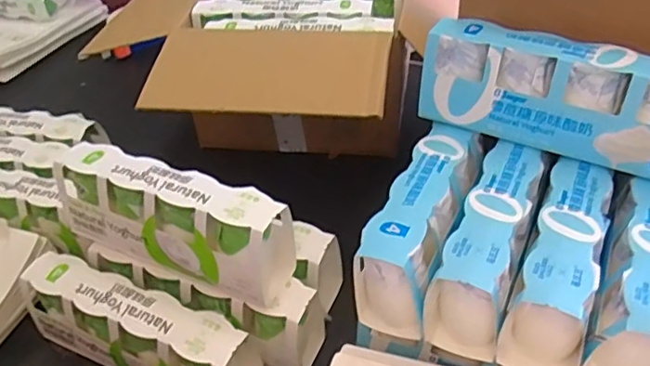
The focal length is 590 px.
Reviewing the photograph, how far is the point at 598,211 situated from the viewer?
52.7 centimetres

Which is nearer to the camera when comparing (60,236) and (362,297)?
(362,297)

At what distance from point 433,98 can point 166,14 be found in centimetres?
55.0

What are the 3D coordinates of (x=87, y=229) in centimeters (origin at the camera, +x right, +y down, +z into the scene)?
(-27.0, 5.3, 66.8)

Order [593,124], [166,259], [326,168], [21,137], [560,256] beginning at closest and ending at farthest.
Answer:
1. [560,256]
2. [593,124]
3. [166,259]
4. [21,137]
5. [326,168]

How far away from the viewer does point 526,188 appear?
1.804 feet

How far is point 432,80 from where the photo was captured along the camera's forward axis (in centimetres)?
60.6

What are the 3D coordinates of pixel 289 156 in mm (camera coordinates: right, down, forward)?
(-58, -43, 957)

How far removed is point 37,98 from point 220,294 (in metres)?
0.768

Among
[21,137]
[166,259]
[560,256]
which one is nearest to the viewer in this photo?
[560,256]

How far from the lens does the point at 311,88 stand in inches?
27.56

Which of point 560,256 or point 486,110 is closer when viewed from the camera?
point 560,256

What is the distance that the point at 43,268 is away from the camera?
2.120 ft

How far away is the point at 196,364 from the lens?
0.552 meters

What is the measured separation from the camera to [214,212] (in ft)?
1.834

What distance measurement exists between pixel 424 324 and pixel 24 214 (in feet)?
1.725

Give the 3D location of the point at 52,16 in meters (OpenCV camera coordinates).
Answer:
(-0.580, -0.355, 1.247)

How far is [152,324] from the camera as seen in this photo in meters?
0.581

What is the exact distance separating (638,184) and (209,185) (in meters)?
0.411

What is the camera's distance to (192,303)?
24.66 inches

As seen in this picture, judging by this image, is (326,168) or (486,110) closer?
(486,110)

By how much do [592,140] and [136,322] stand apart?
0.476 metres

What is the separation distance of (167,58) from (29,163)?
0.785 feet
